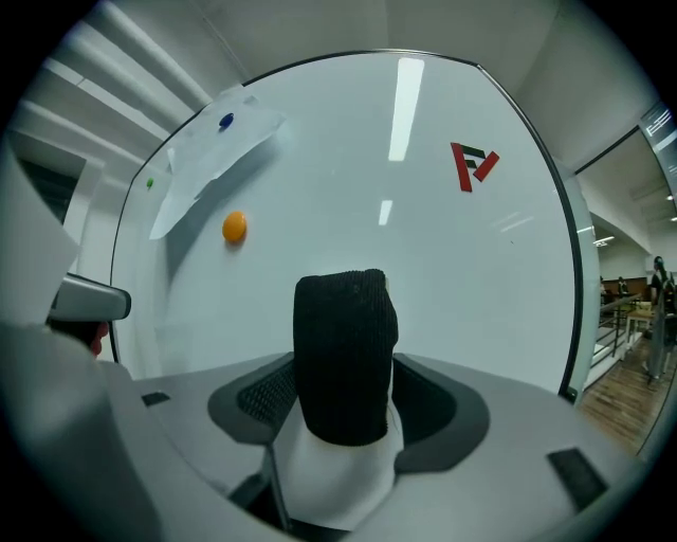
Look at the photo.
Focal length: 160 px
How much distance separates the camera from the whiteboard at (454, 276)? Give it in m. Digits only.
0.101
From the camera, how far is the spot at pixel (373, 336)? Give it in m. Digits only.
0.080
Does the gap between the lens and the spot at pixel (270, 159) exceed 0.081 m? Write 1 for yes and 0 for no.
1
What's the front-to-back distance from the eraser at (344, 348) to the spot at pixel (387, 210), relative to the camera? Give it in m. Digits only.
0.033
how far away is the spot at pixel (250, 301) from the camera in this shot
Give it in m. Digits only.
0.128
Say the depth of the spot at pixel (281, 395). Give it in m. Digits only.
0.073
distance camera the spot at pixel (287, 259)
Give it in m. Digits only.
0.125
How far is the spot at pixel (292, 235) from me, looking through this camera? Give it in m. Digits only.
0.126
